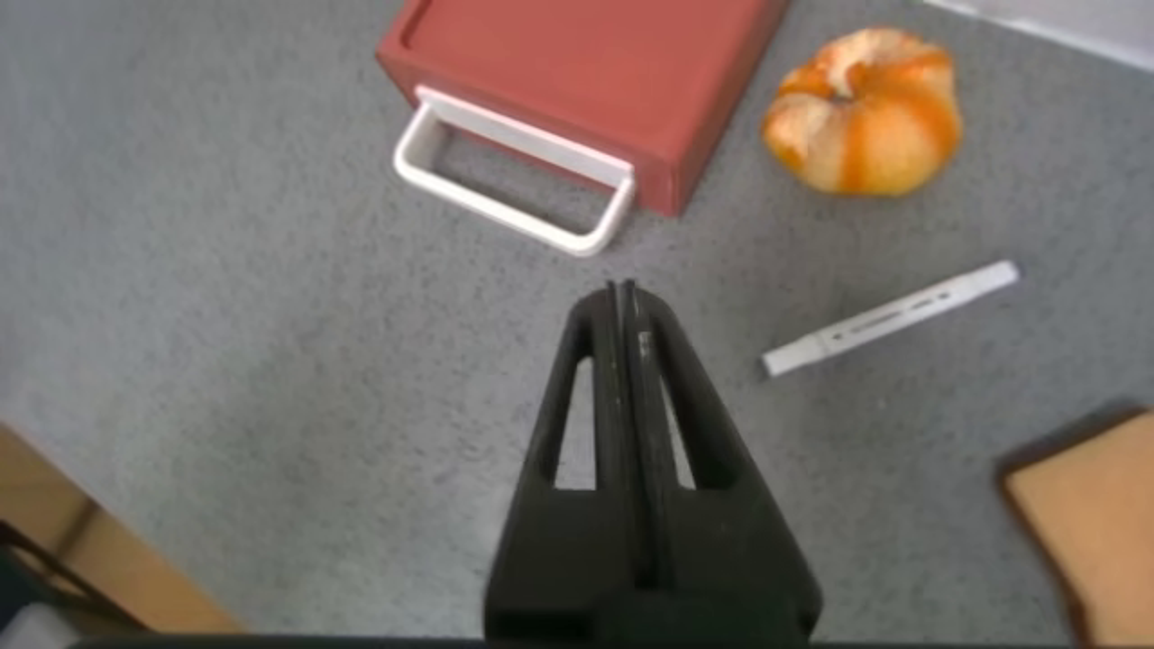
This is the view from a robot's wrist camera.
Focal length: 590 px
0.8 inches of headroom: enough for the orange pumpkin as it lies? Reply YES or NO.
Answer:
NO
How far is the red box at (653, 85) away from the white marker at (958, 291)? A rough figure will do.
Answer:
around 8 inches
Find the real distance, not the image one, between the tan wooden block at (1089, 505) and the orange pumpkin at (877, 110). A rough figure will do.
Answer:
around 9 inches
